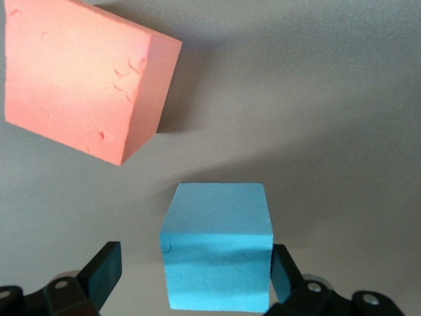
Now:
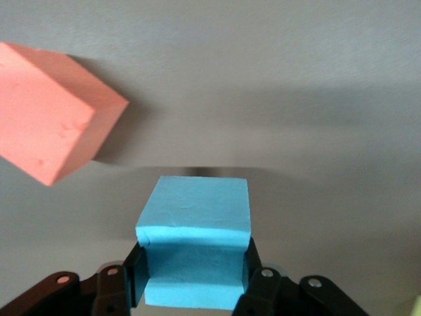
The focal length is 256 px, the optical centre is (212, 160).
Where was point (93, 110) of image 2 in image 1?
[149, 36]
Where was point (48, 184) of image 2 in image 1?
[117, 163]
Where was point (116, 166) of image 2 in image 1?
[186, 132]
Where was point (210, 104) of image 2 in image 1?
[289, 9]
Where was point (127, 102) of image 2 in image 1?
[180, 42]
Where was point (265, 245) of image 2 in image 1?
[400, 188]
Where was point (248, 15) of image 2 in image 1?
out of view
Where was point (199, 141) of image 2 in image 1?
[284, 67]
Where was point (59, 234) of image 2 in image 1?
[143, 230]
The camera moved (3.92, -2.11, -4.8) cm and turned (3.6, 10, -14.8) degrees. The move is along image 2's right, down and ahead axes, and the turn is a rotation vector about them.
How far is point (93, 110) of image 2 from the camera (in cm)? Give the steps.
Same point in image 1: (149, 36)
Lens distortion: small
Without the rotation = (149, 36) rotated by (-3.6, -10, 14.8) degrees = (136, 32)
Disparity in y = 32 - 110 = -78 px
Pixels from centre = 32 - 160 = -128 px
Depth = (focal length * move down - pixels from centre * move ahead) / disparity = (256 * (-2.11) - (-128) * (-4.8)) / (-78) = (-540.16 - 614.4) / (-78) = -1154.56 / (-78) = 14.8 cm
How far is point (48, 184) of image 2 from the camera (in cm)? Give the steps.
Same point in image 1: (117, 163)
Lens distortion: small
Without the rotation = (117, 163) rotated by (-3.6, -10, 14.8) degrees = (63, 147)
Disparity in y = 147 - 184 = -37 px
Pixels from centre = 147 - 160 = -13 px
Depth = (focal length * move down - pixels from centre * move ahead) / disparity = (256 * (-2.11) - (-13) * (-4.8)) / (-37) = (-540.16 - 62.4) / (-37) = -602.56 / (-37) = 16.3 cm
